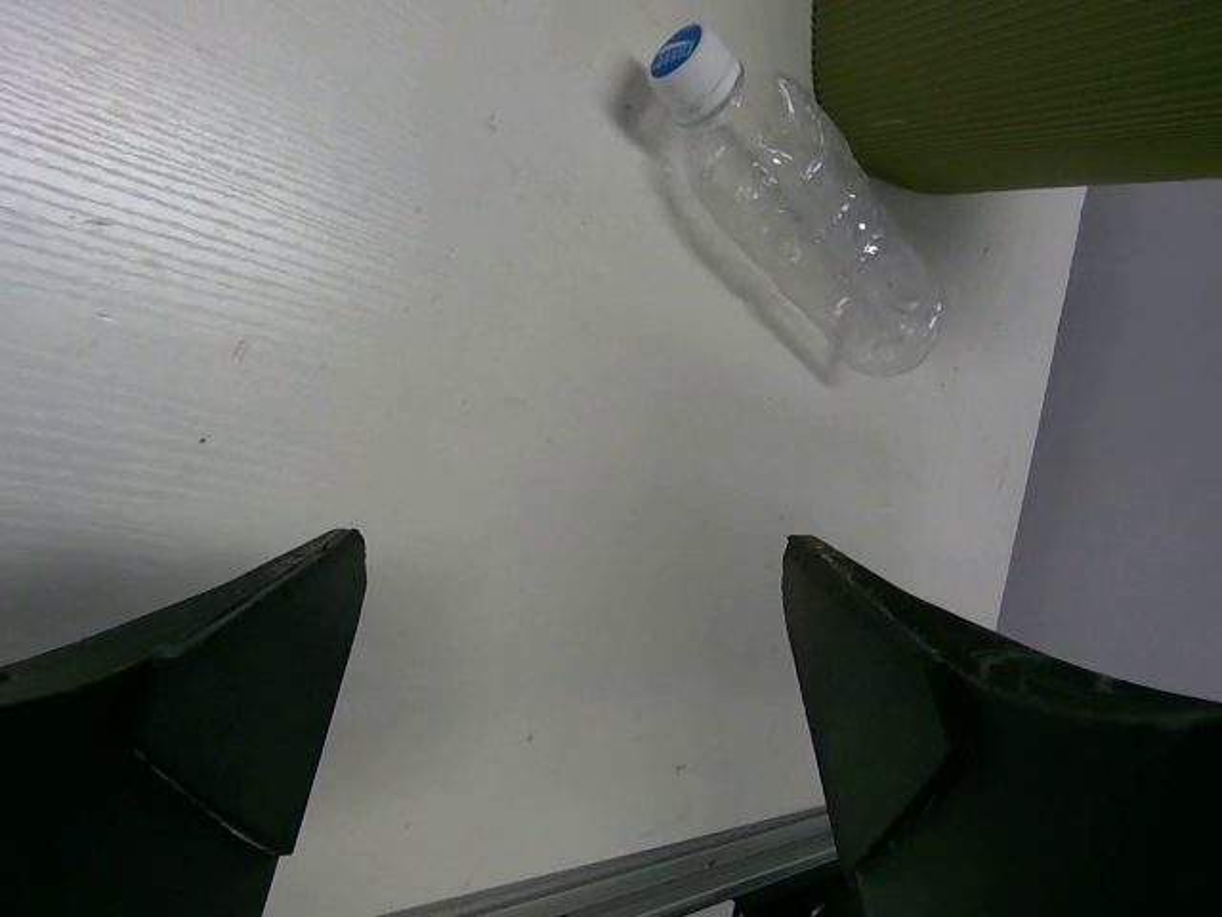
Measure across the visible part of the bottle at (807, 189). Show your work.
Physical size ≈ 6.2 cm
Edges: (737, 244), (851, 157)
Size in the image = √((851 − 737)² + (244 − 157)²) = 143 px
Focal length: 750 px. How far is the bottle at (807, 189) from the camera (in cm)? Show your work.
Distance = focal length × physical size / size in the image = 750 × 6.2 / 143 = 32.5 cm
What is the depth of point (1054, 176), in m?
0.37
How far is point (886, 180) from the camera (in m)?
0.42
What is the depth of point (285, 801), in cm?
11.3
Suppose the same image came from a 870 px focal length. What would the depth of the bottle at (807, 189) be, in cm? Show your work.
Distance = focal length × physical size / size in the image = 870 × 6.2 / 143 = 37.7 cm
